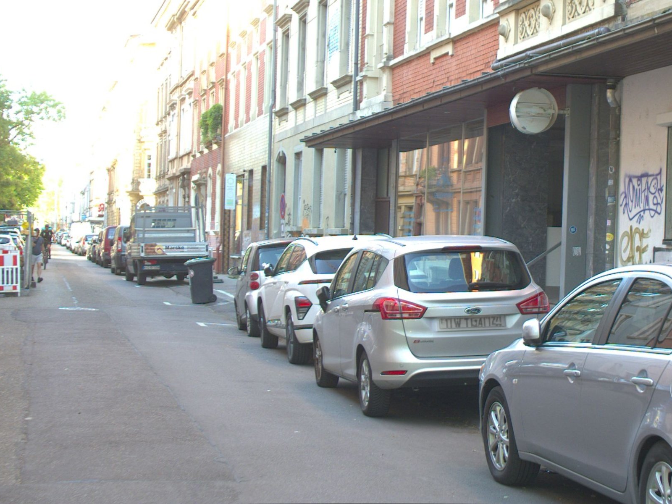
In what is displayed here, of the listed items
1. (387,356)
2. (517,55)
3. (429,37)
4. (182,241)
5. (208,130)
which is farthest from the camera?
(208,130)

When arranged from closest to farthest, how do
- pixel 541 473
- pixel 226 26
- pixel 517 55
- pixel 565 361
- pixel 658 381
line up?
pixel 658 381 < pixel 565 361 < pixel 541 473 < pixel 517 55 < pixel 226 26

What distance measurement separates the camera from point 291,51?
43.2m

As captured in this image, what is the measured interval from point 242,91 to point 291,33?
37.9 feet

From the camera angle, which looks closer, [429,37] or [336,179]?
[429,37]

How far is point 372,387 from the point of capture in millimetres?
12920

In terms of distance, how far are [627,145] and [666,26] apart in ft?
5.67

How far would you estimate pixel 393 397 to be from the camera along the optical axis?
12.5 metres

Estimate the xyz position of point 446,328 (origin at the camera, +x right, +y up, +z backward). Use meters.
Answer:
(0.94, -0.64, -12.24)

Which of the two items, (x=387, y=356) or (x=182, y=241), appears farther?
(x=182, y=241)

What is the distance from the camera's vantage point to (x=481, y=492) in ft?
30.0

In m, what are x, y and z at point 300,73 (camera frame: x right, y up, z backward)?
(-1.03, 5.09, -41.33)

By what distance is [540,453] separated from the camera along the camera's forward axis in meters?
8.81

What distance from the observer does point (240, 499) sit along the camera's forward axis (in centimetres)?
847

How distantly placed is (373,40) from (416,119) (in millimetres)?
9067

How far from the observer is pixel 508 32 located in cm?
2223

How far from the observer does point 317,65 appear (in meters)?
39.8

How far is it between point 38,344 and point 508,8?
8.79m

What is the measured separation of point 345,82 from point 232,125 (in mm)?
23034

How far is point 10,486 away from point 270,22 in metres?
39.8

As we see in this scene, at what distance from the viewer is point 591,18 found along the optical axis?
60.9 ft

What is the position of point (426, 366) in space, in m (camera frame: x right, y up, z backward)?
(0.76, -0.96, -12.12)

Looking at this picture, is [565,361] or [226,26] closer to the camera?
[565,361]
